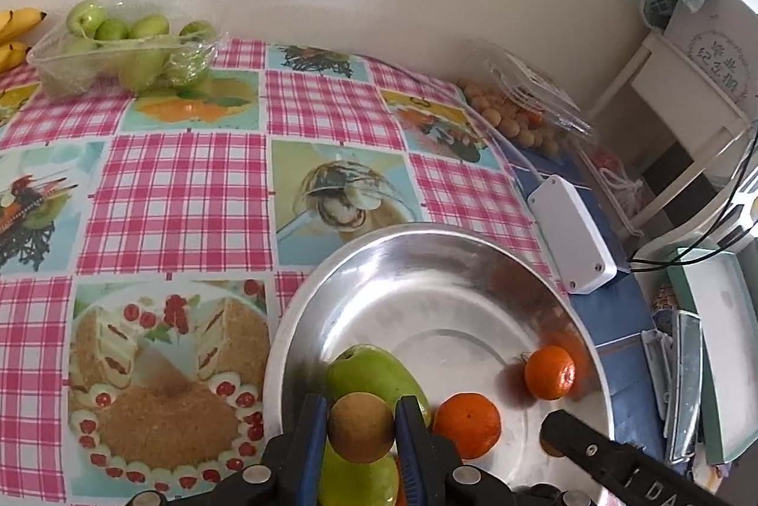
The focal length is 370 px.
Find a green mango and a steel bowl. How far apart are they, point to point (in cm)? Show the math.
Green mango: at (365, 366), depth ≈ 16.7 cm
Steel bowl: at (440, 296), depth ≈ 23.7 cm
Difference in the image plane ≈ 6.2 cm
Depth difference = 23.7 - 16.7 = 7.0 cm
Straight-line distance = √(difference in the image plane² + depth difference²) = √(6.2² + 7.0²) = 9.4 cm
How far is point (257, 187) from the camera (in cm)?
23.2
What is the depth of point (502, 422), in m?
0.21
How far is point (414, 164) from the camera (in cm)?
29.6
